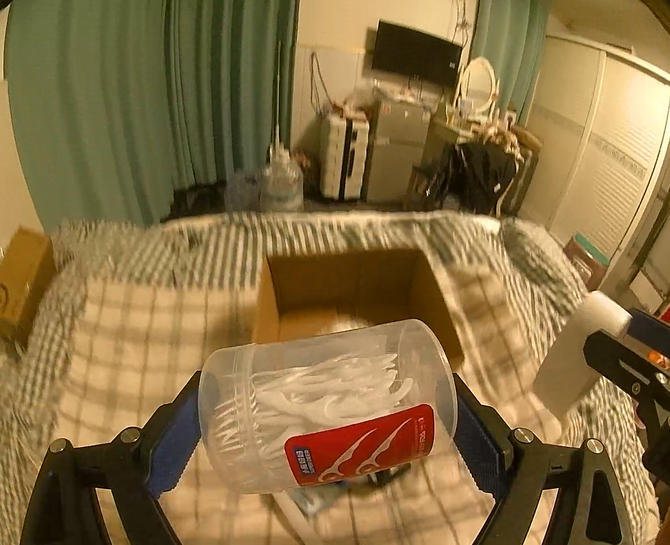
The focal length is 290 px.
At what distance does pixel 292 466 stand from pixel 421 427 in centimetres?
4.8

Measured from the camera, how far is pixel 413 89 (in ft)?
5.850

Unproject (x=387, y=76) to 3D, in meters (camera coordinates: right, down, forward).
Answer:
(0.374, -1.407, 1.713)

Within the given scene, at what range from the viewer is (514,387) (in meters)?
0.334

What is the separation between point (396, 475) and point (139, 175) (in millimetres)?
1683

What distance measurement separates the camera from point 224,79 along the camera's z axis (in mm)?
1529

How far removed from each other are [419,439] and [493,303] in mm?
396

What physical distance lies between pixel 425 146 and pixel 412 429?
2.080 metres

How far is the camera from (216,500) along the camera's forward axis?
0.214 meters

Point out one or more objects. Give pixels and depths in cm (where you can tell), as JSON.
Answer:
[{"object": "small brown box", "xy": [13, 284]}, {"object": "open cardboard box", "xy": [351, 293], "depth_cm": 41.2}, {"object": "bed", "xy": [149, 350], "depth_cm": 31.8}]

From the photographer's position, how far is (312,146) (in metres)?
2.047

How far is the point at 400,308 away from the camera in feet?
1.394

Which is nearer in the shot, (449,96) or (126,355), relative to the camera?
(126,355)

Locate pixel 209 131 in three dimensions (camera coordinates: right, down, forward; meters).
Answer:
(-0.889, -1.013, 1.767)

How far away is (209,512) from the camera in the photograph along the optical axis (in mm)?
201

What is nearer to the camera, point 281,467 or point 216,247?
point 281,467

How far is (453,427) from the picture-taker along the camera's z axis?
88mm
